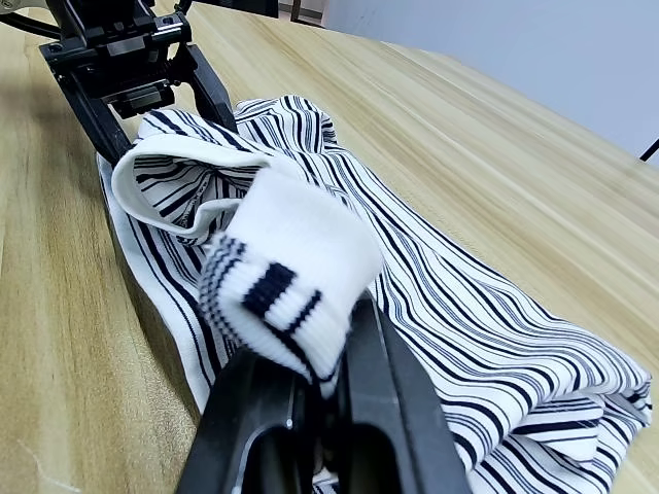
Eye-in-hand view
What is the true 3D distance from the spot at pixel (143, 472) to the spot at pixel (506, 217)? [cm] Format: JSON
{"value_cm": 33.4}
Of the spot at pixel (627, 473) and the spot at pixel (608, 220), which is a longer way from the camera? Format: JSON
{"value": "spot at pixel (608, 220)"}
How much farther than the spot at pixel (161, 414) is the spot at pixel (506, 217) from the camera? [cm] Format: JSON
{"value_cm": 19.0}
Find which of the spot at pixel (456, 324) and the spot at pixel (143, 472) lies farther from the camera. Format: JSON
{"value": "spot at pixel (456, 324)"}
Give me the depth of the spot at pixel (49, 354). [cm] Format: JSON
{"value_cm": 12.1}
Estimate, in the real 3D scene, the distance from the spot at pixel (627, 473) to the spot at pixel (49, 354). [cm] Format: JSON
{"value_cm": 26.2}
